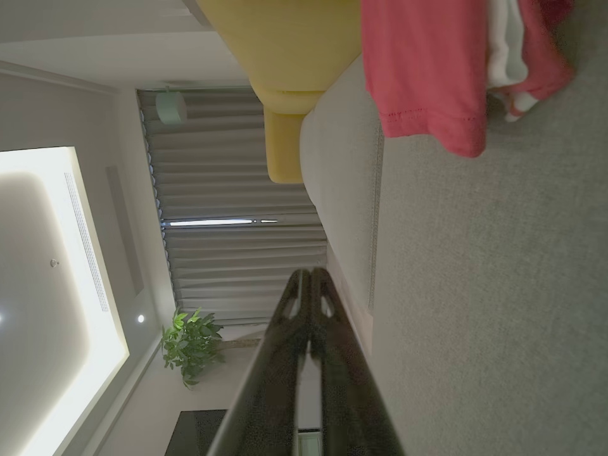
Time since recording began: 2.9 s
- How far does the camera sit from point [315, 313]? Use m.
- About 0.08 metres.
- Which has the larger depth value, the spot at pixel [427, 64] or point [57, 121]?
- Farther: point [57, 121]
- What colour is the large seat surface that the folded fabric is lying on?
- Grey
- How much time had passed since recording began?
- 2.9 seconds had passed since recording began.
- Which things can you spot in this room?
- Sofa, folded cloth, curtains, plant, ceiling lights, dark gripper
- Check which of point [350, 38] and point [75, 244] is farther from the camera.
- Point [75, 244], it's more distant.
- Not the pixel distance, the real one: how far is the spot at pixel [427, 64] from point [350, 38]? Use m.
- They're about 0.54 metres apart.
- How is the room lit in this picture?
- A bright recessed ceiling panel and small ceiling spots light the room, while the curtains are mostly closed.
